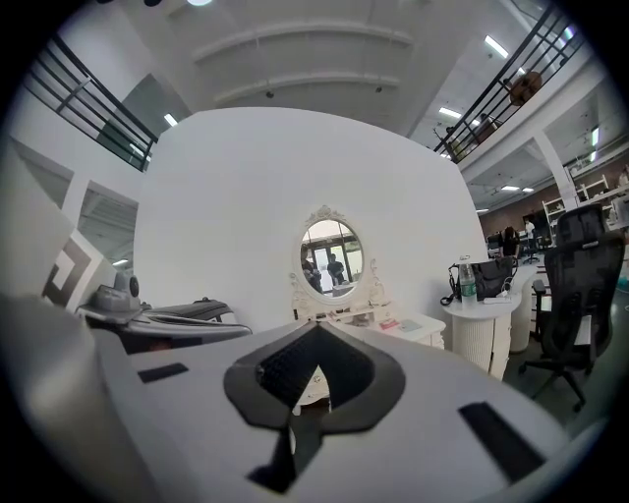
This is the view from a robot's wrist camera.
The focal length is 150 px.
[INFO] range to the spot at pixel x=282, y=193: 106 centimeters
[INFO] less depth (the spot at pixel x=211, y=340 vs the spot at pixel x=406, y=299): the spot at pixel x=211, y=340
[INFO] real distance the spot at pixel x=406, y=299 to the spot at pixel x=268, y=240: 110 centimeters
